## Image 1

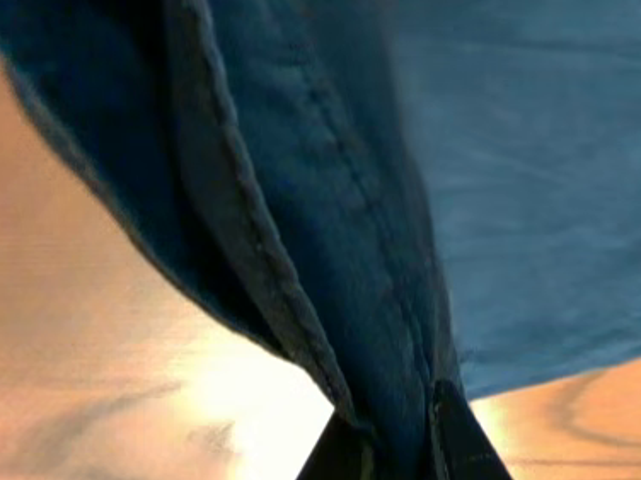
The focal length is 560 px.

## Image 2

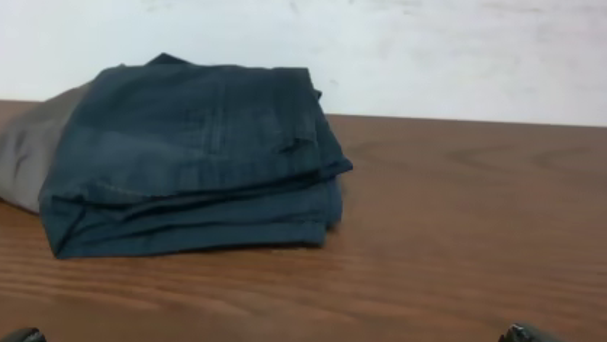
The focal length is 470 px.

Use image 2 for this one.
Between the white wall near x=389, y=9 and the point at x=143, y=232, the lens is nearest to the point at x=143, y=232.
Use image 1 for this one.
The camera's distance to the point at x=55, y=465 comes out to 32.6cm.
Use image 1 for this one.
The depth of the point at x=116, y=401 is 32.2cm.
